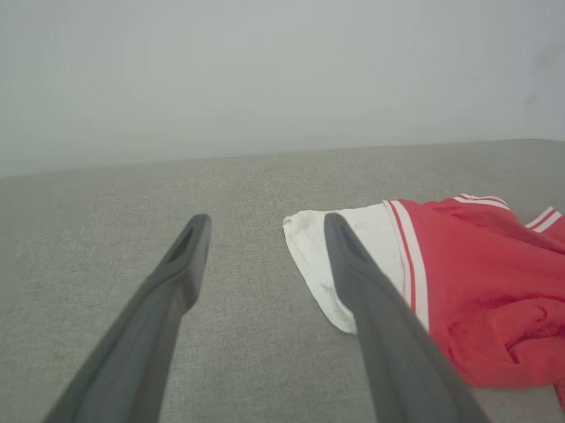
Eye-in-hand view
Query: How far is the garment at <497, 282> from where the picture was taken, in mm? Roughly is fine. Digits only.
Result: 240
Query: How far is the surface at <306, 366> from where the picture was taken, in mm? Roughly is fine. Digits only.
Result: 203
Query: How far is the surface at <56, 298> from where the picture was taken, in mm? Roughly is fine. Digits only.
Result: 231
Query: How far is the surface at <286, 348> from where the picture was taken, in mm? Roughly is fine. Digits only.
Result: 211
